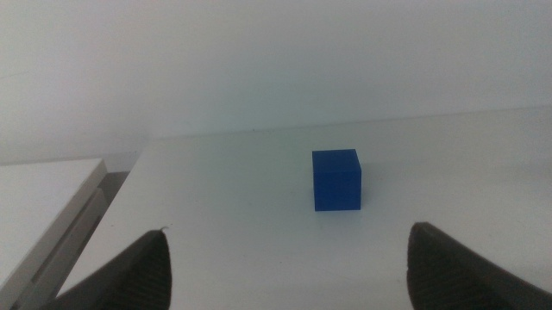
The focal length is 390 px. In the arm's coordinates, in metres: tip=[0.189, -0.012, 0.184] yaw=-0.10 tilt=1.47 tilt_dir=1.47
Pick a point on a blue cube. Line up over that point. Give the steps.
Blue cube: at (336, 164)
Spot straight below the gripper: below the picture
Offset right in the picture ~ 0.055 m
Offset up in the picture ~ 0.268 m
Picture right, in the arm's axes = (cos(yaw), sin(yaw)) = (cos(-0.10), sin(-0.10)) = (0.995, -0.100)
Picture up, in the arm's axes = (-sin(yaw), cos(yaw)) = (0.100, 0.995)
Move = offset right * picture right + offset up * picture up = 0.055 * (0.995, -0.100) + 0.268 * (0.100, 0.995) = (0.082, 0.261) m
Target = tip + move = (0.189, -0.012) + (0.082, 0.261) = (0.271, 0.249) m
Length of the move = sqrt(0.082**2 + 0.261**2) = 0.274 m
Lined up before moving (within 0.02 m)? 0.274 >= 0.02, so no
